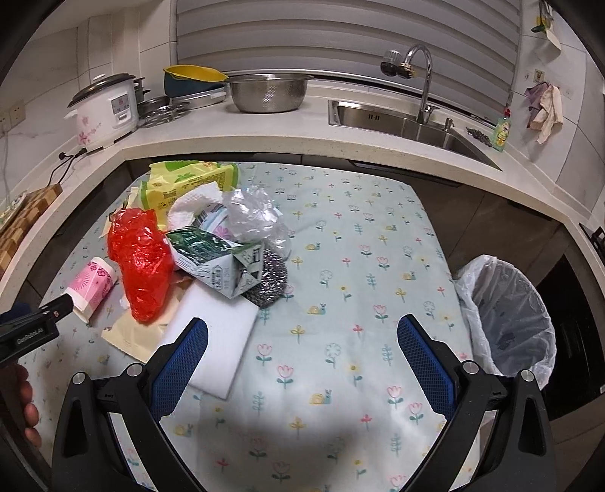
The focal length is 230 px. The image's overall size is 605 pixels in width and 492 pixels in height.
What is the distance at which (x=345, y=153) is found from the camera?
0.466 meters

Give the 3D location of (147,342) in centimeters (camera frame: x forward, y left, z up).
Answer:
(17.6, 14.9, -8.4)

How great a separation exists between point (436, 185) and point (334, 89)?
63.4cm

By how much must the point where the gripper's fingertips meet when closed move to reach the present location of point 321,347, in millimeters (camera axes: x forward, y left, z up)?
(96, -16, -58)

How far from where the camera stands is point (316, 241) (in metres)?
0.331

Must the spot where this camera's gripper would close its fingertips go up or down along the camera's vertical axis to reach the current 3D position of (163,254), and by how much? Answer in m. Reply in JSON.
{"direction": "up", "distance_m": 0.037}

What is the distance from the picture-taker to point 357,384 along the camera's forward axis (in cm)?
19.8

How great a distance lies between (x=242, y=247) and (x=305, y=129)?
0.409 meters

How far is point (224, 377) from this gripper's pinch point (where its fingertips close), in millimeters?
109

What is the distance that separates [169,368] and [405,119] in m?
1.046

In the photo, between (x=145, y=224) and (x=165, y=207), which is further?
(x=165, y=207)

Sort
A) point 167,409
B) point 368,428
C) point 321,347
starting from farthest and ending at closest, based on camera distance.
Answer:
point 321,347
point 368,428
point 167,409

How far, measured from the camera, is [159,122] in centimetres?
59.9

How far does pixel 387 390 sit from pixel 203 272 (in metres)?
0.204

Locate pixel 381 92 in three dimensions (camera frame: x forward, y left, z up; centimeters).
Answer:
(80.2, -33.9, 70.7)

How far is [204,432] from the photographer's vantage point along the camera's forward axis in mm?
155

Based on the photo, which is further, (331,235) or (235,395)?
(331,235)

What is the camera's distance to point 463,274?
11.13 inches

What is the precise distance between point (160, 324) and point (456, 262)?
84.4 cm

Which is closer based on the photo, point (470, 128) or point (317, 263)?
point (317, 263)

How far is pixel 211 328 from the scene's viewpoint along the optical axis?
18.7 cm

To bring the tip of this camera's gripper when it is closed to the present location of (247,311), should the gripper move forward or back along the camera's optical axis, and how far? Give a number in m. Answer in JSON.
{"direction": "forward", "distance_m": 0.091}

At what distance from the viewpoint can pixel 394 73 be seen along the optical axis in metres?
0.537

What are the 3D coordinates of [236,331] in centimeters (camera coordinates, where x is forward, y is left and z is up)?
(20.4, 6.2, -7.1)

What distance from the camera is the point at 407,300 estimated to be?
26.6cm

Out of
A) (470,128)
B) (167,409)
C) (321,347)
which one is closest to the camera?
(167,409)

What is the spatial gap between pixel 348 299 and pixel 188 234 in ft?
0.645
